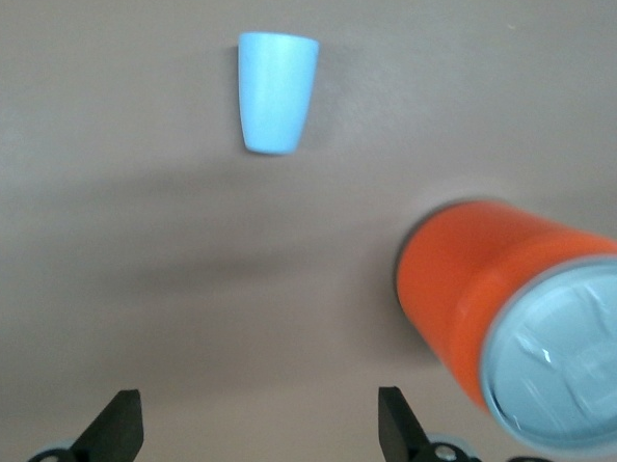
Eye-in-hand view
Operator: how far do I still have to push forward to be even with the orange can seen at (493, 320)
Use m.
Robot: 0.137
